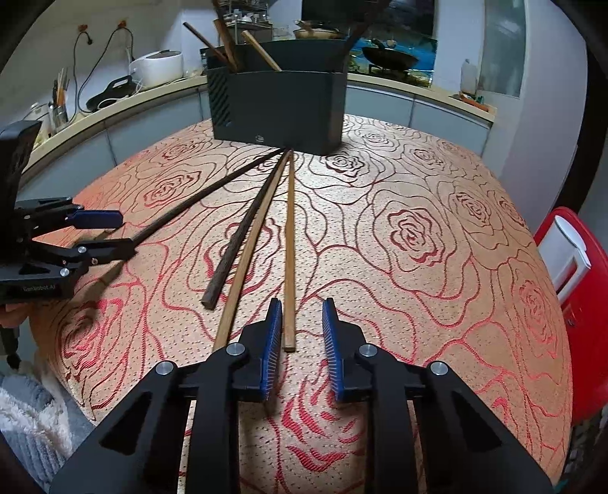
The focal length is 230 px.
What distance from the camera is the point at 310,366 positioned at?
108mm

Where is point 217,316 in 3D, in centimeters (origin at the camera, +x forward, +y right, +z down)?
(12.6, -4.9, 3.9)

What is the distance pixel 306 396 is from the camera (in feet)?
0.317

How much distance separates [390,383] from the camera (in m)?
0.061

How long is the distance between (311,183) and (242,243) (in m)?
0.107

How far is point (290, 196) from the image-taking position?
0.708ft

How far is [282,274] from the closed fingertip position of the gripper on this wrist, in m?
0.033

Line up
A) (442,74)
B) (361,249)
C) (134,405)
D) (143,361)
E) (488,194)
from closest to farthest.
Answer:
1. (134,405)
2. (143,361)
3. (361,249)
4. (488,194)
5. (442,74)

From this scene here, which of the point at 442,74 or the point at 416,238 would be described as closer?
the point at 416,238

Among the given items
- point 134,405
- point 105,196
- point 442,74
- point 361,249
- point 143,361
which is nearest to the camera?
point 134,405

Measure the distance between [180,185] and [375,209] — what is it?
0.694ft

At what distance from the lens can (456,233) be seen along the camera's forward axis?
0.188 meters

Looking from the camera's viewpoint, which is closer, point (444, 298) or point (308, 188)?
point (444, 298)

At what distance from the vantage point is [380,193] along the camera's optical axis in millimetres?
227

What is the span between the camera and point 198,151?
0.310 metres

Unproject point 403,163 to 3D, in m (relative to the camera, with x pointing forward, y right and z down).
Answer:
(0.296, 0.145, -0.122)

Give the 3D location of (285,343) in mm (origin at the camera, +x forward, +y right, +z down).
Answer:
(116, -8, 49)

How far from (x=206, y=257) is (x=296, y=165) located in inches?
6.36

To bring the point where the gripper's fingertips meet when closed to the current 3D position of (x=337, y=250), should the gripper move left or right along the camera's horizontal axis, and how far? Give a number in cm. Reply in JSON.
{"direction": "right", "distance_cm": 2.4}

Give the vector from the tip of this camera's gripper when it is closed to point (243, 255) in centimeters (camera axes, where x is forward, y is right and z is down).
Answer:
(2.9, -4.1, -3.3)

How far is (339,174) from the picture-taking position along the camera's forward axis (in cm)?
25.1

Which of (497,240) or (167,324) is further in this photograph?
(497,240)

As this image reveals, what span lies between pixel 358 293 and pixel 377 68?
1.379m

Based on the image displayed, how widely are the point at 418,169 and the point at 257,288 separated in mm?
276

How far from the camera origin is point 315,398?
9.6 cm

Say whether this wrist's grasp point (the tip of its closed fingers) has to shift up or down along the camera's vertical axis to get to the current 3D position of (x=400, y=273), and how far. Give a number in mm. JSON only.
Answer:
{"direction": "up", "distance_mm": 20}

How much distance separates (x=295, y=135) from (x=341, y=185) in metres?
0.111
